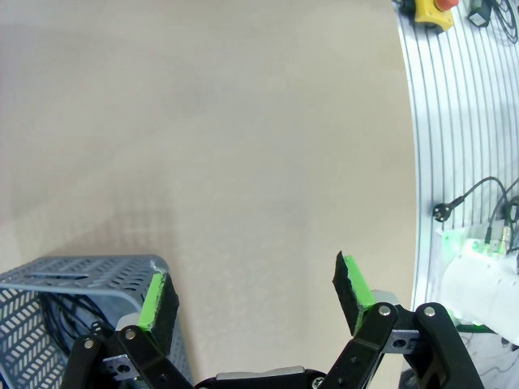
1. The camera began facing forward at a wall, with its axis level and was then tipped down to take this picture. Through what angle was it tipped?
82 degrees
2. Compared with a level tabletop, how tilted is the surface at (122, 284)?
81 degrees
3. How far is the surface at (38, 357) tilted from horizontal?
88 degrees
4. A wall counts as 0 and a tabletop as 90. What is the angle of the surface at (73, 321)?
83 degrees
